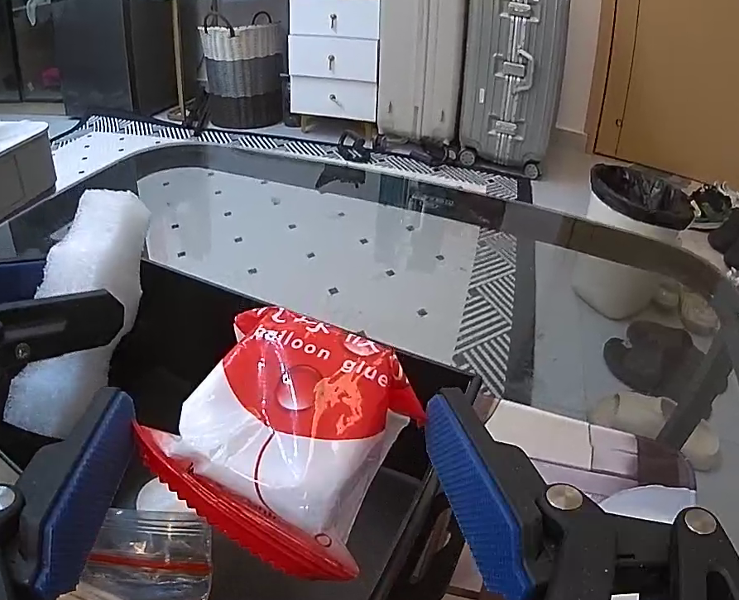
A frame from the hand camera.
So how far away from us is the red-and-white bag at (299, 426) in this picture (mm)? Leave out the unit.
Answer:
108
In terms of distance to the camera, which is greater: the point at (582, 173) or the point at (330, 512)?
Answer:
point at (582, 173)
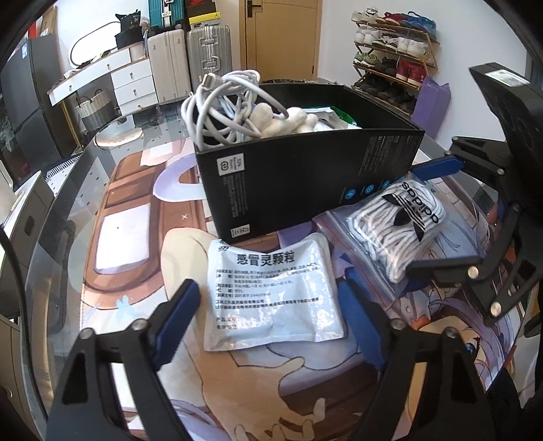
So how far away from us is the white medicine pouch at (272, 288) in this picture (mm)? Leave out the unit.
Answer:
116
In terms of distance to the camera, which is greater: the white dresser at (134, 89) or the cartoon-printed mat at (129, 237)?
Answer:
white dresser
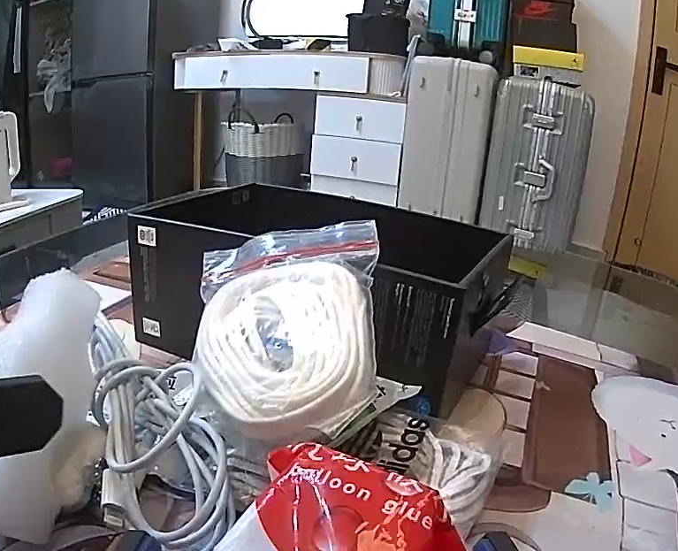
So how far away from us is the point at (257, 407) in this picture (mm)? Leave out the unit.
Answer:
154
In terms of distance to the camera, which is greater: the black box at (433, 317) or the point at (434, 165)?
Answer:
point at (434, 165)
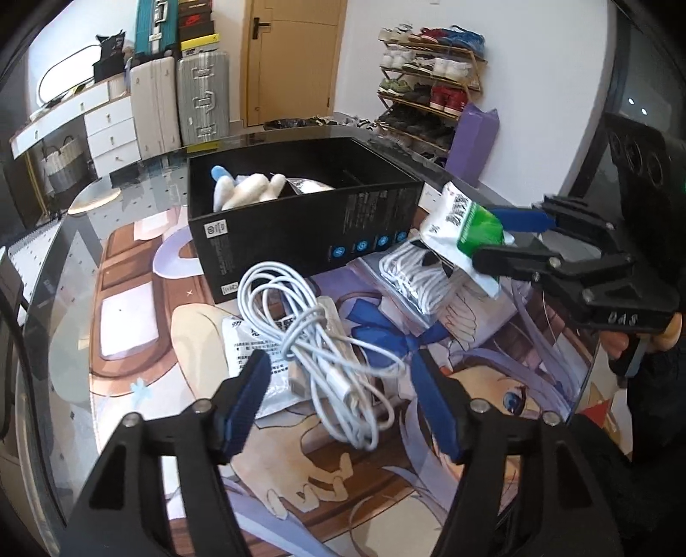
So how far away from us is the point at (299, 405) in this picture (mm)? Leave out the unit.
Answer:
139
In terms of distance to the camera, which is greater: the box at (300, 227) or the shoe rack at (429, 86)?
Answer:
shoe rack
